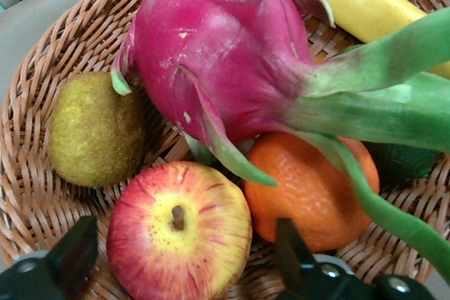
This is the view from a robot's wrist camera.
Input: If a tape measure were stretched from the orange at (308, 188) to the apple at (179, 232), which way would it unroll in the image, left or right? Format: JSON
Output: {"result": "left"}
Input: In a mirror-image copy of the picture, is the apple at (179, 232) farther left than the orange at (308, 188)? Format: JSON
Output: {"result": "no"}
